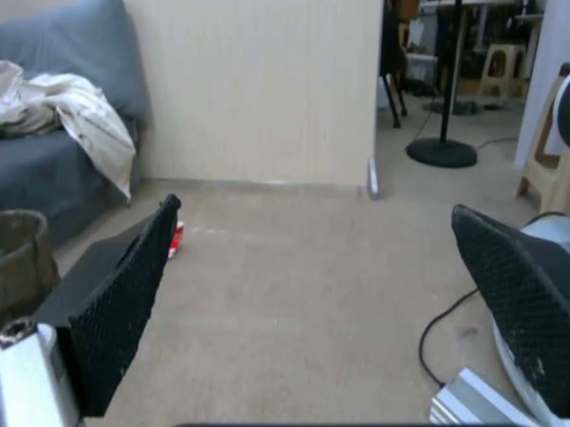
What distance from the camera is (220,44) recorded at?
1.501m

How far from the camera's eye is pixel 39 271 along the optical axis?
0.724 meters

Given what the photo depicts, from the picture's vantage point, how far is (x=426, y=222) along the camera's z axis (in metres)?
1.296

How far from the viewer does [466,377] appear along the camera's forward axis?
2.115 ft

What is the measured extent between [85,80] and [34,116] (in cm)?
24.5

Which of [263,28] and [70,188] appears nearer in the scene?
[70,188]

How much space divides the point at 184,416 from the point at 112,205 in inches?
41.61

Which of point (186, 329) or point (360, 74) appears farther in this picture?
point (360, 74)

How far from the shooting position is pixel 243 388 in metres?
0.716

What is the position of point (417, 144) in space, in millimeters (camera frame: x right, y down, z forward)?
(843, -327, 2031)

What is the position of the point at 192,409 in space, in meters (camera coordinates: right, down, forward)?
(-0.194, 0.312, 0.679)

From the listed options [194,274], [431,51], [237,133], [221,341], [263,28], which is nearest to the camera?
[221,341]

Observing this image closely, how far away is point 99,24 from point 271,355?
132.0cm

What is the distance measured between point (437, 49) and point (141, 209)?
3602 millimetres

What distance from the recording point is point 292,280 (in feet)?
3.348

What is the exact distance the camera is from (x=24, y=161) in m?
1.057

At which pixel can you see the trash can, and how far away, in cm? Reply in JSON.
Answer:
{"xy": [7, 269], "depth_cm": 65.4}

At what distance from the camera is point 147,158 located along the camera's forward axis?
1709mm
